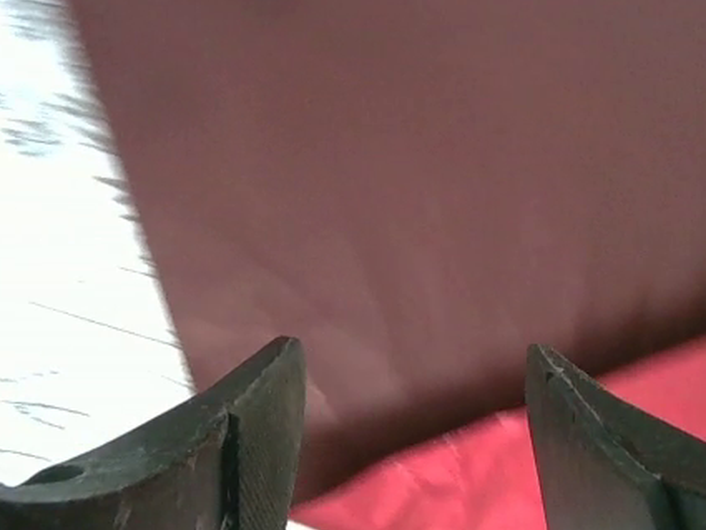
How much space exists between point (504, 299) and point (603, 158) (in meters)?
0.072

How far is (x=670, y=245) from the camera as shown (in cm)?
28.0

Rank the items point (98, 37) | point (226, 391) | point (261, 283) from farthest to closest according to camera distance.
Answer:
point (261, 283), point (98, 37), point (226, 391)

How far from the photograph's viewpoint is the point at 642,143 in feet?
0.869

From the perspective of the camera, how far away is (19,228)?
8.08 inches

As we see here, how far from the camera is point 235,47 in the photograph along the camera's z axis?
212 millimetres

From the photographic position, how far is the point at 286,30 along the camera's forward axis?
216 mm

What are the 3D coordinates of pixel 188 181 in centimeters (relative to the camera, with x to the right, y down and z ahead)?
(-5.3, -2.7, 21.7)

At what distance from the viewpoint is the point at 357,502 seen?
9.27 inches

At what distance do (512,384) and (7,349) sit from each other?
0.609ft

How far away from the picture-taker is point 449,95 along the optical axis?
23.6 cm

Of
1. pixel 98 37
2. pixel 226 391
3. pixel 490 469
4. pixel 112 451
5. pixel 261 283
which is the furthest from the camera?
pixel 490 469

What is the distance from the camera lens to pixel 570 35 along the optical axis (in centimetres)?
24.6

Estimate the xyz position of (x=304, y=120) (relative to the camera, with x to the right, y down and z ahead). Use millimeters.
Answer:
(-16, -49, 223)

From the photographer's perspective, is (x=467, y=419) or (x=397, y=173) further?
(x=467, y=419)

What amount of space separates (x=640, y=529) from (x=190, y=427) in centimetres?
6.2

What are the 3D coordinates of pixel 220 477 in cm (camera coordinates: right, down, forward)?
(-1.8, 3.0, 9.2)

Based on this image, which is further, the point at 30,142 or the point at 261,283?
the point at 261,283

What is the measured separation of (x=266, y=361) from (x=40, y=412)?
12.1 cm

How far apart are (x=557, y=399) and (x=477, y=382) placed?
0.157 meters

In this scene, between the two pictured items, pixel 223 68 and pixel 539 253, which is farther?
pixel 539 253

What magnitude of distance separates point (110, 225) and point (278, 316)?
6.3cm

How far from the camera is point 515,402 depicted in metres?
0.272
